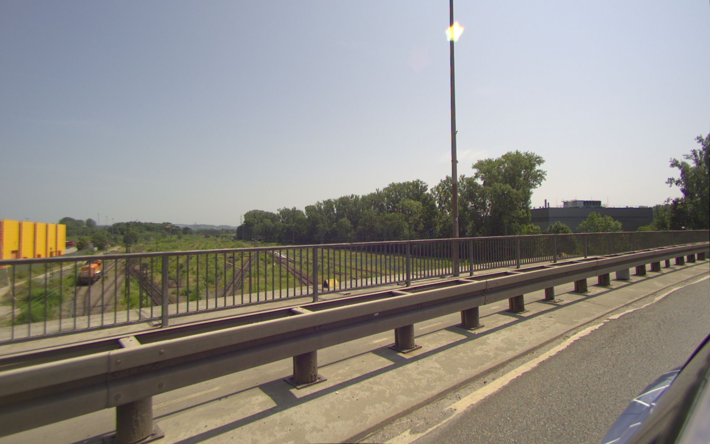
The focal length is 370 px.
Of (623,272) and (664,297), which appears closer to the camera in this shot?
(664,297)

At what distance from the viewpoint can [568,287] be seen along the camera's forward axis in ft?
25.4

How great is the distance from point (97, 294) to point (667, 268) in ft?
237

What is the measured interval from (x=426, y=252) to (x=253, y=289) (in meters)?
53.9

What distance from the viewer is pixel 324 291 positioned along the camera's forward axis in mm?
62429

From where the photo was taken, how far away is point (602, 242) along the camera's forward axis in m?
14.9

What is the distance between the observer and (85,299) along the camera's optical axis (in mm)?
55983

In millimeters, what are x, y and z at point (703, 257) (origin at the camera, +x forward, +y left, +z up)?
(13727, -13213, -1432)

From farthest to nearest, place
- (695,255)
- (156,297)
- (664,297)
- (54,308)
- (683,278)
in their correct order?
(156,297) > (54,308) > (695,255) > (683,278) > (664,297)

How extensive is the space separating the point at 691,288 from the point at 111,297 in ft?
223

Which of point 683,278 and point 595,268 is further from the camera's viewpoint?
point 683,278

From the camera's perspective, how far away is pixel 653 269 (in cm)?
1039

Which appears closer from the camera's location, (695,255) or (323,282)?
(695,255)

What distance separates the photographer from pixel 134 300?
170 ft

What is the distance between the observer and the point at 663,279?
881 cm

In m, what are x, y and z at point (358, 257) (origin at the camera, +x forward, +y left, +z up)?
(7.22, -0.16, -0.75)

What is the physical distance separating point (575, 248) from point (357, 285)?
2128 inches

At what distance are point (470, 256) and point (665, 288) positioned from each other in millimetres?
4083

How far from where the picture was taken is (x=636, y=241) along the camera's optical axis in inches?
666

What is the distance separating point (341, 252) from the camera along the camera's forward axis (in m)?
6.92

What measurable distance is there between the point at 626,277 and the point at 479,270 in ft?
11.3

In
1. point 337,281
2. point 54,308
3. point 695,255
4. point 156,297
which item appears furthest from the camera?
point 337,281

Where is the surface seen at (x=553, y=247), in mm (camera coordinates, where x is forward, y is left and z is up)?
(12478, -6902, -968)
